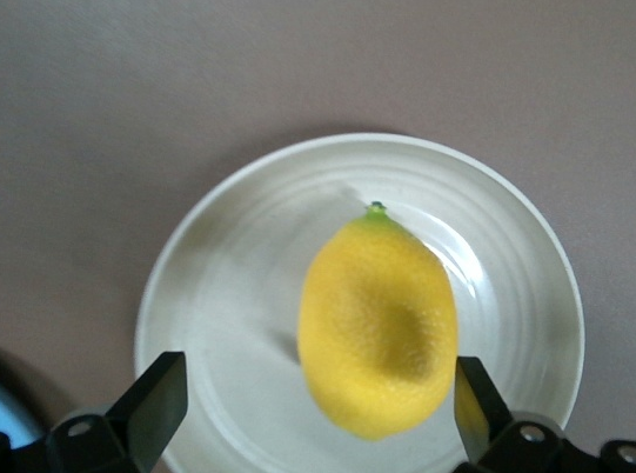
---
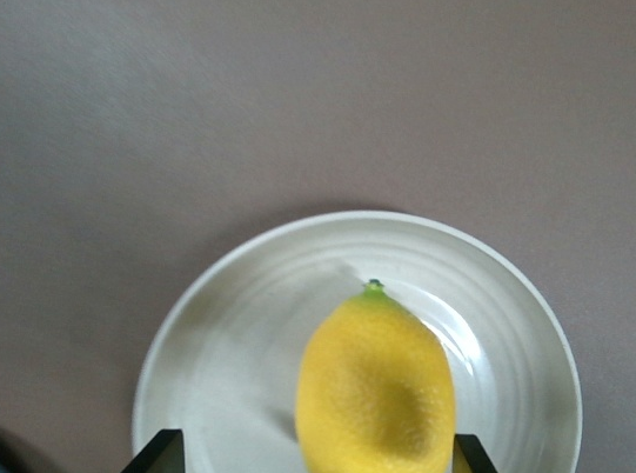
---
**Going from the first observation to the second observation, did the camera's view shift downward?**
no

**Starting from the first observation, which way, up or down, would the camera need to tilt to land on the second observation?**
up

